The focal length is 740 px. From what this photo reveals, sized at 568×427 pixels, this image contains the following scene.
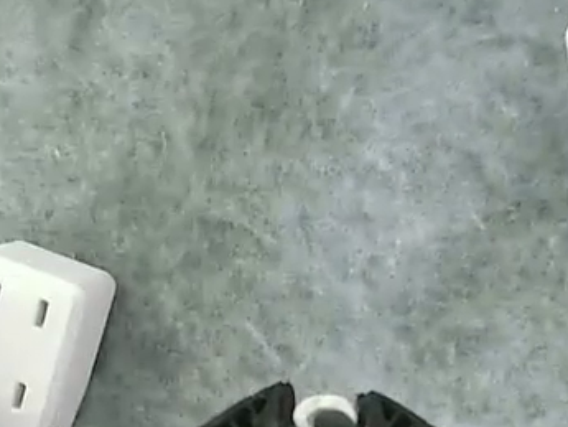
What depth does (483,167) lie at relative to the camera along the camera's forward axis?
18.1 cm

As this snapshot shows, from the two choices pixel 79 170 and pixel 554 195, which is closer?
pixel 554 195

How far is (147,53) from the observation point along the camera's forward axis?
19.5 centimetres

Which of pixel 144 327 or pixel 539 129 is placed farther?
pixel 144 327

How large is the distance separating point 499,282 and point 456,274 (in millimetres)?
11

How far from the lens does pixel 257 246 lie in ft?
0.632

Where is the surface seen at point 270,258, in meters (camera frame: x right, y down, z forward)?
(-0.003, 0.011, 0.192)

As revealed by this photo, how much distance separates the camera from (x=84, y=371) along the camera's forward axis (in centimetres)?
19.7

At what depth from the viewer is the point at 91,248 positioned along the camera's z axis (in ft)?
0.660

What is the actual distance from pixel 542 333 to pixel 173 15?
0.121 meters

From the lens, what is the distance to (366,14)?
0.607 ft

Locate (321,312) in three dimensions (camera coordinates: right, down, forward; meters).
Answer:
(0.010, 0.025, 0.191)

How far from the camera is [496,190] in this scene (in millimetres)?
181

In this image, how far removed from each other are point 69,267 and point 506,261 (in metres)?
0.108

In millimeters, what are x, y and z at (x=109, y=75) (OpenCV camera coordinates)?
(-43, -34, 197)

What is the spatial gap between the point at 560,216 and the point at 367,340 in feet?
0.190

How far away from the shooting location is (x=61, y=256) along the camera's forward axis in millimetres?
198

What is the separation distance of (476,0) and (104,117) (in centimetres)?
9.7

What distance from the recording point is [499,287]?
0.595ft

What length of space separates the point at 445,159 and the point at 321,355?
59mm
